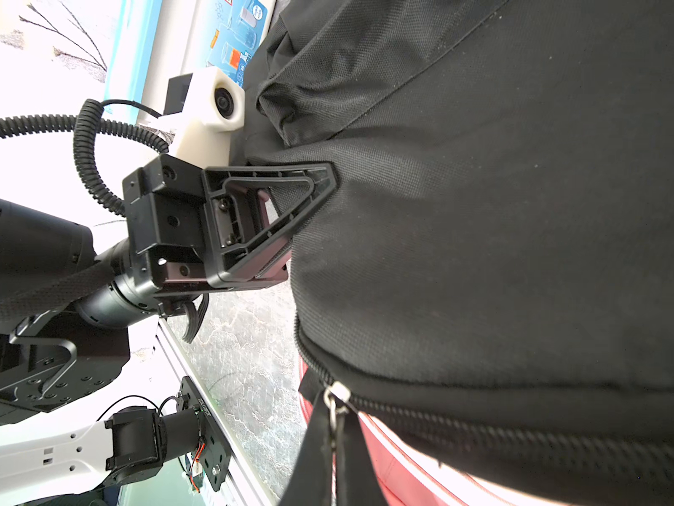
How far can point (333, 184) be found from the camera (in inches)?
5.66

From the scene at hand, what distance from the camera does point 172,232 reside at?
0.146 meters

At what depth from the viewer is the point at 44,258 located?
148 millimetres

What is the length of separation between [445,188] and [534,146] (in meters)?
0.030

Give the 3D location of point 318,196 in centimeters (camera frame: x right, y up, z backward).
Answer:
(-1.0, 2.7, -14.7)

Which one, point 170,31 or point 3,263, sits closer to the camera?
point 3,263

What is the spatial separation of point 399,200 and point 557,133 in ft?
0.180

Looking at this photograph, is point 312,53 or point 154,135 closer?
point 312,53

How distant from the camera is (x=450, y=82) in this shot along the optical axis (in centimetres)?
12.5

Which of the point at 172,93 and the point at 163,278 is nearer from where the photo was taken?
the point at 163,278

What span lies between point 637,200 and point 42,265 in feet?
0.811

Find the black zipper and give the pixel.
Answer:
(496,433)

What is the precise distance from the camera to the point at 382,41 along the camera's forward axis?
134mm

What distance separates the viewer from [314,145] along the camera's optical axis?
6.21 inches

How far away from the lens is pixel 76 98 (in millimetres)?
518

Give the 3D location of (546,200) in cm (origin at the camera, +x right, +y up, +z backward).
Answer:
(6.2, 1.4, -8.6)

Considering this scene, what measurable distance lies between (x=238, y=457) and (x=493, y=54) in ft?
1.744

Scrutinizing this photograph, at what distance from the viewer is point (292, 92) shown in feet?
0.529
